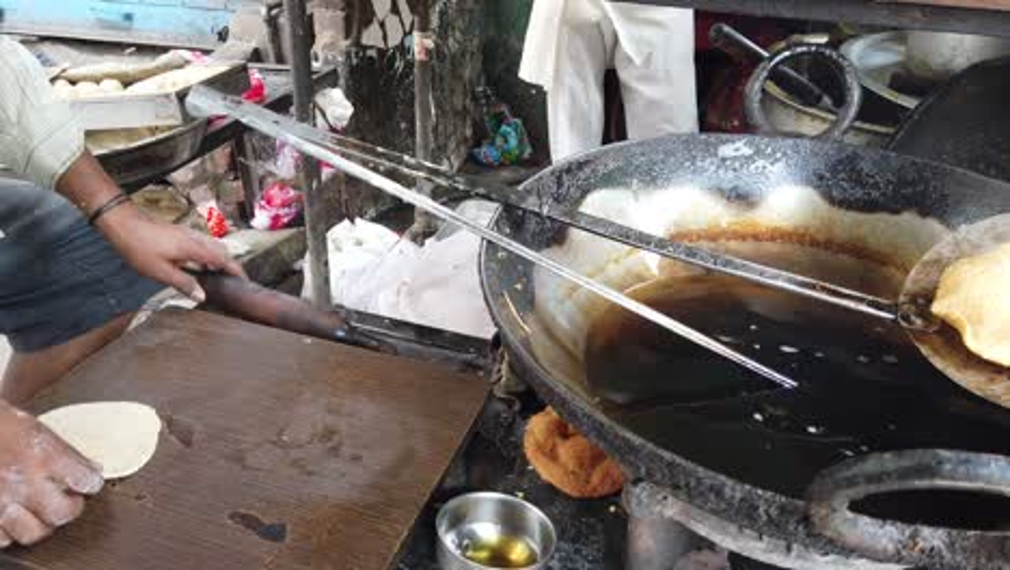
How far is the flattened dough round at pixel x=108, y=435 from where the picture was taken?
109.1 cm
Check the photo: how much farther is pixel x=1008, y=109 than pixel x=847, y=404?
35.3 cm
How far into the scene is pixel x=790, y=396, counting from the camera?
101.1 cm
